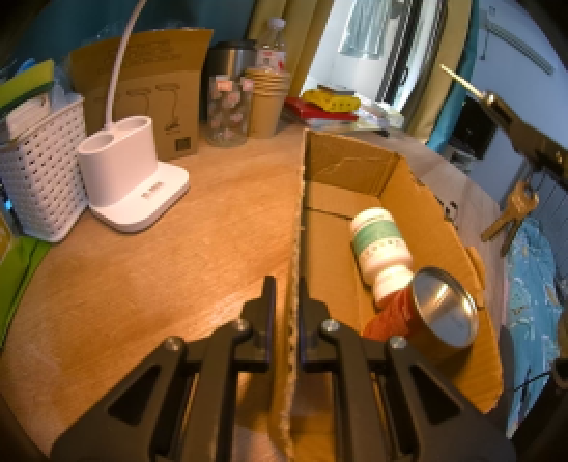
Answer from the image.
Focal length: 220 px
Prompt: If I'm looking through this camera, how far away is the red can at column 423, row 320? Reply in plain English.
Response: The red can at column 423, row 320 lies at roughly 7.7 cm from the camera.

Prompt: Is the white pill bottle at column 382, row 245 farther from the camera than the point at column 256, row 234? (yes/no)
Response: no

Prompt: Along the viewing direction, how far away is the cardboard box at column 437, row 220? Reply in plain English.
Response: The cardboard box at column 437, row 220 appears at a camera distance of 15.0 cm.

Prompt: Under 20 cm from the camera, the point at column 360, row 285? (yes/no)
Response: yes

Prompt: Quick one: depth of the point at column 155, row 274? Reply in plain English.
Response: The point at column 155, row 274 appears at a camera distance of 14.1 cm.

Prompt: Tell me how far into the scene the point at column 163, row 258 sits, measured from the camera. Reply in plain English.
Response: From the viewpoint of this photo, the point at column 163, row 258 is 15.2 cm away.

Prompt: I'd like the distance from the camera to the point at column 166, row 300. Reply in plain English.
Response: The distance between the lens and the point at column 166, row 300 is 13.0 cm.

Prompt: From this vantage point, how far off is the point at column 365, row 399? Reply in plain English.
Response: The point at column 365, row 399 sits 4.3 cm from the camera.

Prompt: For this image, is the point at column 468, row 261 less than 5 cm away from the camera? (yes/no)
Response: no

